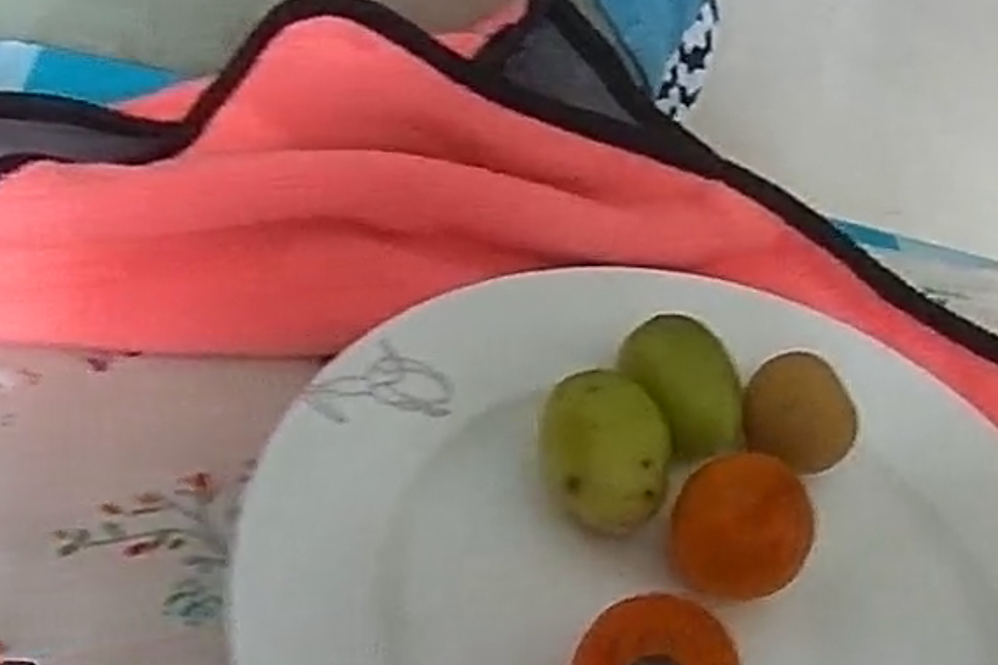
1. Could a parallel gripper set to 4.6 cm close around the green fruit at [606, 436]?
yes
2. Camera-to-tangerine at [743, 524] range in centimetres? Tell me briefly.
It's roughly 26.1 cm from the lens.
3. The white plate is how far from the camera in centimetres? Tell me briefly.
Maybe 26.5 cm.
